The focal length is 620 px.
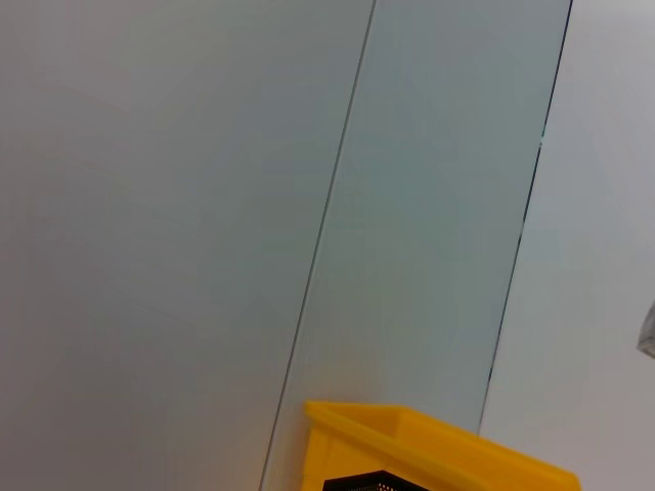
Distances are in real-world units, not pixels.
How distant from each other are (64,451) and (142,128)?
0.205m

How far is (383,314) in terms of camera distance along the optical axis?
620mm

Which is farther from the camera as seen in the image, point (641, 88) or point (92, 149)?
point (641, 88)

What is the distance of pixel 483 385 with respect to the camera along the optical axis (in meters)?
0.814

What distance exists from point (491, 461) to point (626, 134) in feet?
1.515

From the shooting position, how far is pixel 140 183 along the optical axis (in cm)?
39.8

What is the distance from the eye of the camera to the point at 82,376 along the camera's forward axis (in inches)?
15.22

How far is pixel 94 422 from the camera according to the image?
1.305ft

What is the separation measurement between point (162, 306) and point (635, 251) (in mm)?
582

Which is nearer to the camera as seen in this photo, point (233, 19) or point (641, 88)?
point (233, 19)

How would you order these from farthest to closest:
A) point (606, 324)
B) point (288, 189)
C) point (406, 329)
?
1. point (606, 324)
2. point (406, 329)
3. point (288, 189)

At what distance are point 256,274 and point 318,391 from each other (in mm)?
140

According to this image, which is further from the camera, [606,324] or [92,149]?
[606,324]

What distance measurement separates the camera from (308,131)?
1.662 ft

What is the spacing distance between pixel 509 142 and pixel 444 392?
1.033 ft

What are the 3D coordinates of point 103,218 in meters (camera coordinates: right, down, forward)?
(-0.132, -0.018, 0.382)

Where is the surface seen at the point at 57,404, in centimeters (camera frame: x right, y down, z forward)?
(-15.7, 9.4, 37.8)

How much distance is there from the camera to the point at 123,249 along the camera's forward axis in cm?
39.5

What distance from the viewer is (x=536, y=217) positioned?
2.712 feet

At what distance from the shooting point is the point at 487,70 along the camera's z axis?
71.4 centimetres

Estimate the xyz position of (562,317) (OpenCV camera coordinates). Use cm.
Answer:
(30.2, 8.7, 78.5)

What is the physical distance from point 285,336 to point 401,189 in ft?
0.650

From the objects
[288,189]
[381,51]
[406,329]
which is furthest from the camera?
[406,329]
